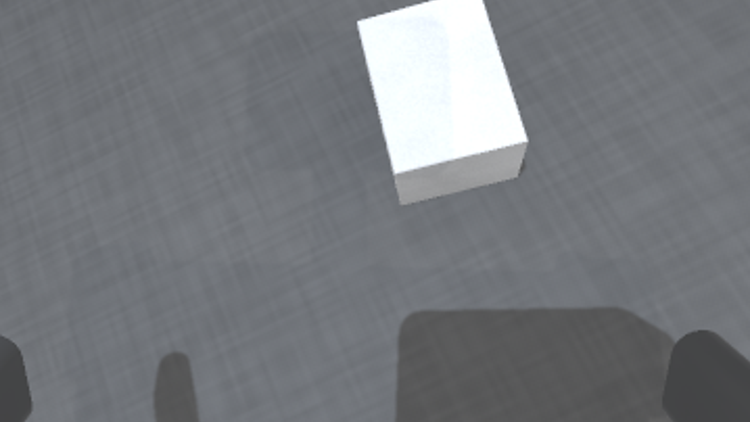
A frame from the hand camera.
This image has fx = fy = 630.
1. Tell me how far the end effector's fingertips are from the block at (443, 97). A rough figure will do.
It measures 8 cm.
